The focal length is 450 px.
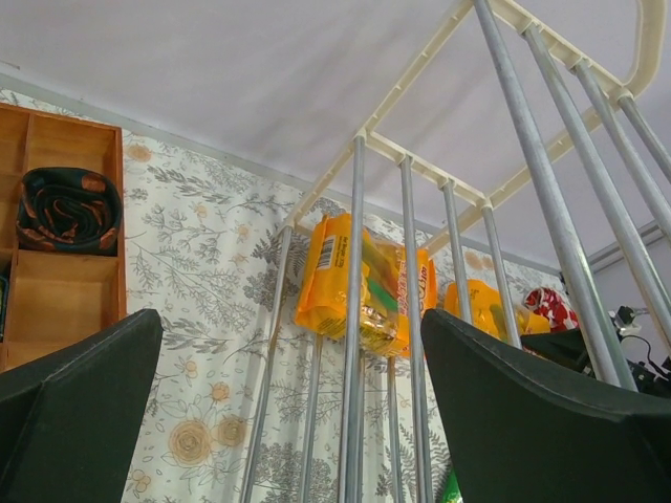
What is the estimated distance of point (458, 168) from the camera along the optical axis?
709mm

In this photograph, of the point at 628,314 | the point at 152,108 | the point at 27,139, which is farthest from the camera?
the point at 628,314

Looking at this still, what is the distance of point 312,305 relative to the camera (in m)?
0.460

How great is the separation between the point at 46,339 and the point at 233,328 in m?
0.179

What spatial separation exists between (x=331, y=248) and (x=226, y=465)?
0.239m

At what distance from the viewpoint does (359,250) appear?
0.361 m

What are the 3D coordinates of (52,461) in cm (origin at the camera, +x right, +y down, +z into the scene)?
(-5.1, 3.8, 7.7)

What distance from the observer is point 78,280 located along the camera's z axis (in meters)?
0.406

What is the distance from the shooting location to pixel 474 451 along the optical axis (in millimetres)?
110

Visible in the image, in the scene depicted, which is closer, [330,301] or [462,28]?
[330,301]

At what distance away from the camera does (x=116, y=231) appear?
391 millimetres

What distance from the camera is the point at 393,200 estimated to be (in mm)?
747

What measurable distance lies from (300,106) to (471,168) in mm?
290

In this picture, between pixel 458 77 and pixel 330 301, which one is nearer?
pixel 330 301

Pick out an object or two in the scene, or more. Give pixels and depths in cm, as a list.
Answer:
- tray (22, 137): 45.2 cm

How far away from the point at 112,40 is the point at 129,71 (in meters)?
0.040

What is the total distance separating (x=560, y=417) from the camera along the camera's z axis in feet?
0.249

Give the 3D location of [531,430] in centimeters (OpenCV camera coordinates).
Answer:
(3.6, 3.3, 8.5)
